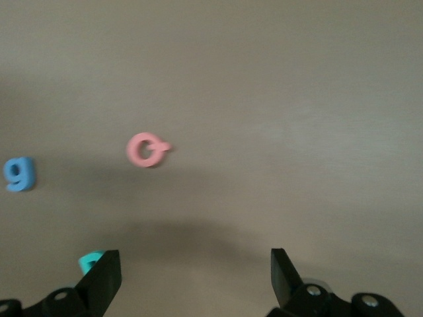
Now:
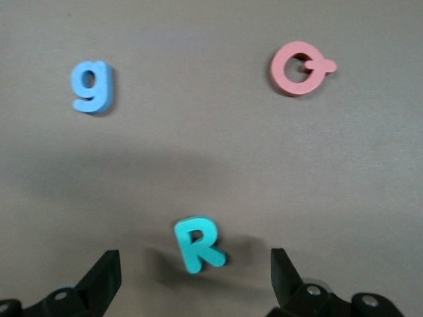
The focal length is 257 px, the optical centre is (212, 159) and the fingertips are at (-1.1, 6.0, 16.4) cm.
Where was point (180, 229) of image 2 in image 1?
[83, 260]
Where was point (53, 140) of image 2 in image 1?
out of view
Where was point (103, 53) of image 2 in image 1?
[21, 153]
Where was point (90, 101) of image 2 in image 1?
[18, 183]
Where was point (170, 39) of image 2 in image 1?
[63, 138]
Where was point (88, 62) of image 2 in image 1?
[13, 159]
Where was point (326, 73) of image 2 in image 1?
[164, 151]
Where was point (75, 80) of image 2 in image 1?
[6, 172]
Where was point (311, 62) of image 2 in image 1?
[153, 145]
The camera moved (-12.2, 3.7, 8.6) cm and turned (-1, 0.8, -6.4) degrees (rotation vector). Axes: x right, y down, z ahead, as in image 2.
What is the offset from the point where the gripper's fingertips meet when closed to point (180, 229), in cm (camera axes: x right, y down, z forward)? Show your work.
In image 1: (83, 260)
Lens distortion: small
Corrected for the turn = (83, 260) rotated by (1, -0.8, 6.4) degrees = (69, 240)
Shift in x = 69 − 180 = -111 px
Pixels from centre = 69 − 212 = -143 px
Depth = (focal length × move right − pixels from centre × move ahead) ÷ shift = (257 × (-12.2) − (-143) × 8.6) ÷ (-111) = (-3135.4 − (-1229.8)) ÷ (-111) = -1905.6 ÷ (-111) = 17.2 cm
Right of the camera = (x − centre x) × depth ÷ focal length = (180 − 212) × 17.2 ÷ 257 = -2.1 cm
Down from the camera = (y − centre y) × depth ÷ focal length = (229 − 159) × 17.2 ÷ 257 = 4.7 cm
From the fingertips = (right, down, depth) − fingertips = (-2.1, 4.7, 17.2) − (-1.1, 6.0, 16.4) = (-1.0, -1.3, 0.8) cm
Is that point where the fingertips would close? maybe
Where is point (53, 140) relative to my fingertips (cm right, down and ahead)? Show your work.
In image 1: out of view, so can't triangulate
Depth by eye ≈ 17.9 cm
Right of the camera = (x − centre x) × depth ÷ focal length = (53 − 212) × 17.9 ÷ 257 = -11.1 cm
Down from the camera = (y − centre y) × depth ÷ focal length = (140 − 159) × 17.9 ÷ 257 = -1.3 cm
From the fingertips = (right, down, depth) − fingertips = (-11.1, -1.3, 17.9) − (-1.1, 6.0, 16.4) = (-10.0, -7.3, 1.5) cm
Is that point where the fingertips would close? no
